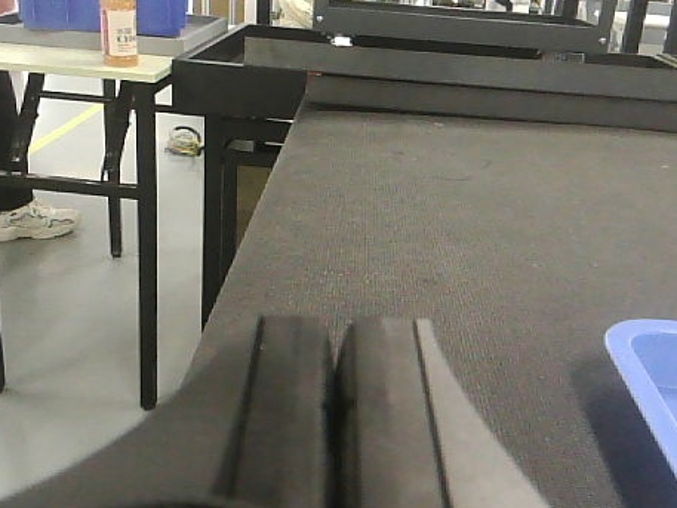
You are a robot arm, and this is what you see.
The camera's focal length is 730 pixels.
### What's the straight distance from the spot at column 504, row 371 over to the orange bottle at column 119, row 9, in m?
1.026m

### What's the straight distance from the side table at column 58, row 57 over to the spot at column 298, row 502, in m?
1.359m

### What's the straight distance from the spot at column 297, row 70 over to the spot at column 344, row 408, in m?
0.986m

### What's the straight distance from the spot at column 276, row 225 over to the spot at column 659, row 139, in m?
0.575m

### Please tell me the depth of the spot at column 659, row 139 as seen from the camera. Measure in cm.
93.0cm

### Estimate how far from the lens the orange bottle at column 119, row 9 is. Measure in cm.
121.0cm

